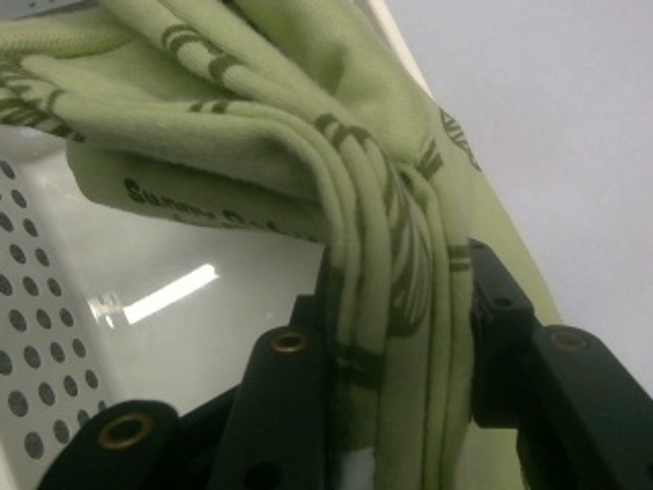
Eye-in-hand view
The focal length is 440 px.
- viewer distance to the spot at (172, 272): 21.6 centimeters
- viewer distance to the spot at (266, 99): 6.8 centimeters
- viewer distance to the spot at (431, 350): 7.3 centimeters
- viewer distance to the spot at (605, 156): 25.2 centimeters
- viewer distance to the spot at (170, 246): 21.8 centimeters
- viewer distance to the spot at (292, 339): 7.4 centimeters
